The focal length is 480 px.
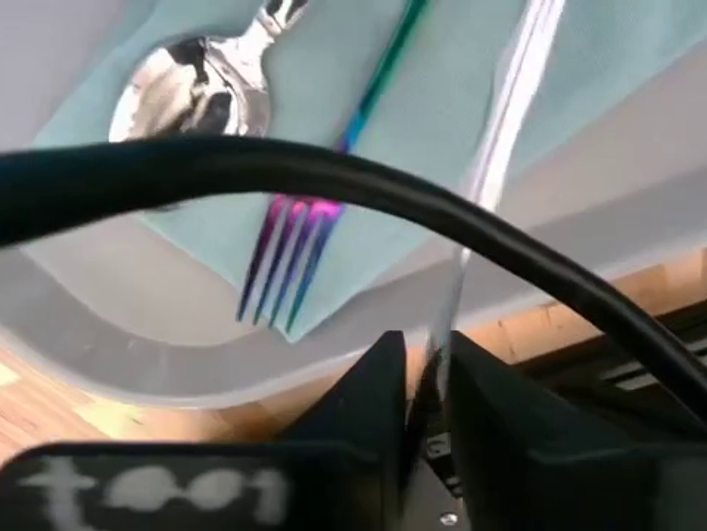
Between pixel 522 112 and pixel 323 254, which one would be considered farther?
pixel 323 254

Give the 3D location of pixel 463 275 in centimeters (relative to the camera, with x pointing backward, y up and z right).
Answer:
(-19.8, -0.4, 4.6)

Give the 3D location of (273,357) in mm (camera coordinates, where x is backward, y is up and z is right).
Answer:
(-216, -41, -36)

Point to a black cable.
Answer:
[349,186]

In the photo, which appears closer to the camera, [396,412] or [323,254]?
[396,412]

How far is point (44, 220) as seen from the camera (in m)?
0.042

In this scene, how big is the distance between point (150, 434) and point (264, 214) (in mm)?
165

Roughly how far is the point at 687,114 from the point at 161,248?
0.660 feet

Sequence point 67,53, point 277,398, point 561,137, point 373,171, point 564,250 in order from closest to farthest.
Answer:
1. point 373,171
2. point 67,53
3. point 561,137
4. point 564,250
5. point 277,398

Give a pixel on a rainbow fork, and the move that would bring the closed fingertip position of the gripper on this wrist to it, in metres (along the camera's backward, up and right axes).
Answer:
[307, 235], offset (-0.079, 0.032, -0.035)

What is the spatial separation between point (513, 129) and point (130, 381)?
18.5 cm

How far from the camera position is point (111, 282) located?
0.648 ft

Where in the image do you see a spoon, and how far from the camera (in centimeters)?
[196, 89], 14.7 centimeters

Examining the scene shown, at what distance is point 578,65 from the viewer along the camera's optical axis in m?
0.151

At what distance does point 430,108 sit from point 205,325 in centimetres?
13.2

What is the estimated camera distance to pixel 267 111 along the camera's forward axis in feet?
0.508

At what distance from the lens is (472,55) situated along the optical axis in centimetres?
14.7

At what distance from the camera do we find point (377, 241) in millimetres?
191

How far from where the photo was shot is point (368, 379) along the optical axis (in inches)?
3.11

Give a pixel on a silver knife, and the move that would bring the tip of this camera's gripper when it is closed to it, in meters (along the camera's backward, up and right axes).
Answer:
(500, 133), offset (-0.055, 0.066, 0.034)

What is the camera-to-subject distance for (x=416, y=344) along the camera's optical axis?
0.693 feet
